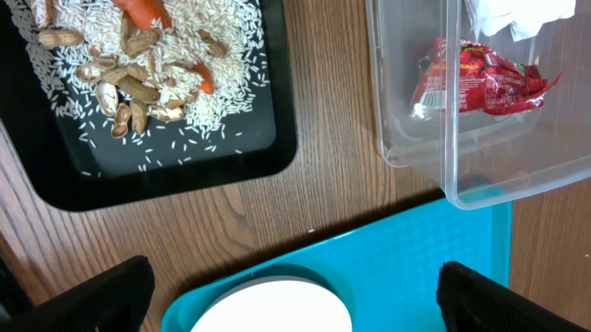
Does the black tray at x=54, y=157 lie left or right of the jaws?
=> left
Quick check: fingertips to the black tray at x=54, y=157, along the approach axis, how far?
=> around 0.132 m
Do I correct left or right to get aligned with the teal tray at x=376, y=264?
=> right
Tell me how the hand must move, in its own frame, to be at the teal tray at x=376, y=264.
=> right by 0.092 m, down by 0.183 m, forward by 0.193 m
